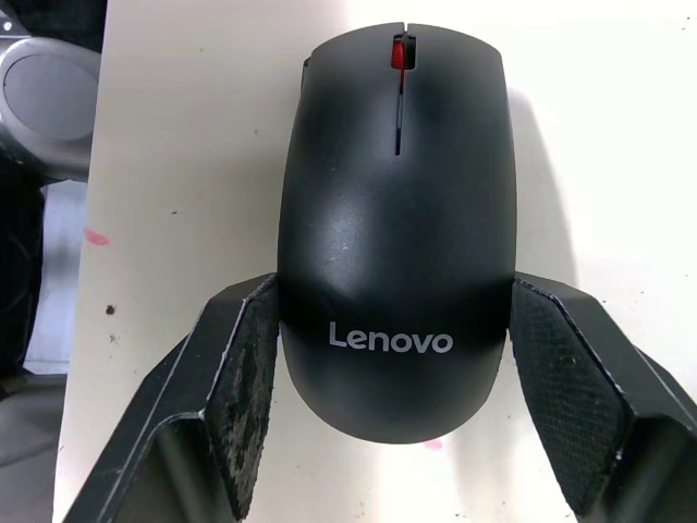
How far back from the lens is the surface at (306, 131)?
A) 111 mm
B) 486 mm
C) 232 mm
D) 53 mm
A) 111 mm
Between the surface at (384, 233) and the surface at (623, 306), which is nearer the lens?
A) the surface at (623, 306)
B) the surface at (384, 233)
B) the surface at (384, 233)
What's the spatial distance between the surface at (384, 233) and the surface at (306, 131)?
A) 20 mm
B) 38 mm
B) 38 mm
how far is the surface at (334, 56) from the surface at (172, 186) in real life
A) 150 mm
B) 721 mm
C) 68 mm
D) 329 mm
C) 68 mm
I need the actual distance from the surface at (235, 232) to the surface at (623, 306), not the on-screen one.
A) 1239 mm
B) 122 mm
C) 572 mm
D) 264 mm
B) 122 mm
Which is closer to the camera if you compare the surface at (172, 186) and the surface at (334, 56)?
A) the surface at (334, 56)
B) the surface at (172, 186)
A) the surface at (334, 56)
